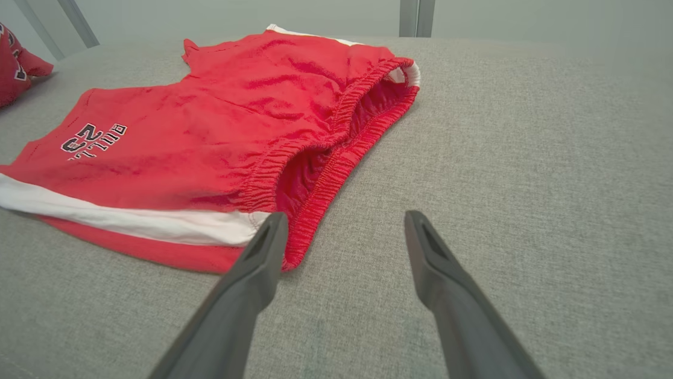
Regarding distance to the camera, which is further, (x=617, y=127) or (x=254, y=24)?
(x=254, y=24)

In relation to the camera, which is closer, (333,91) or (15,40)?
(333,91)

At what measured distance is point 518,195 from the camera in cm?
16.7

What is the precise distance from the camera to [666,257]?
0.450 ft

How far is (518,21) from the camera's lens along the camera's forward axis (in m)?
0.545

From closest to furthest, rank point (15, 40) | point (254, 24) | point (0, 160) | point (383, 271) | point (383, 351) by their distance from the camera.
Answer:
point (383, 351) → point (383, 271) → point (0, 160) → point (15, 40) → point (254, 24)

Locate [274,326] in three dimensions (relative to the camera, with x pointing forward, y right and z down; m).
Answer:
(0.137, -0.029, 0.064)

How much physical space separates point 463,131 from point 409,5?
49.2cm

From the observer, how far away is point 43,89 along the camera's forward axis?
0.357 meters

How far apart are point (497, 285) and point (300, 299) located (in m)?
0.093

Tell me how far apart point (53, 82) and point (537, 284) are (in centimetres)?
54.5

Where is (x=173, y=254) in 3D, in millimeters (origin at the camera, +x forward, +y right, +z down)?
(164, -91, 37)

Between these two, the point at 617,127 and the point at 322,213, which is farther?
the point at 617,127

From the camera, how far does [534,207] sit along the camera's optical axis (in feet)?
0.528

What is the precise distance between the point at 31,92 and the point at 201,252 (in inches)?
15.63

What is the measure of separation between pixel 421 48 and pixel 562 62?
0.131m

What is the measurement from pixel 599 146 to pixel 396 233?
5.89 inches

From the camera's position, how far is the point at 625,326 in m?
0.120

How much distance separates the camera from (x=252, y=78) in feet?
0.808

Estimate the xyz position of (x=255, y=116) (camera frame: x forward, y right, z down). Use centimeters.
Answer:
(21.8, -5.9, -5.4)

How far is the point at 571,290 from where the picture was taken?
0.132m

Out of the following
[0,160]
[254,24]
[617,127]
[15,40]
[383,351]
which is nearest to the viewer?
[383,351]

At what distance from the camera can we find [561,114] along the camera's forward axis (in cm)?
21.3
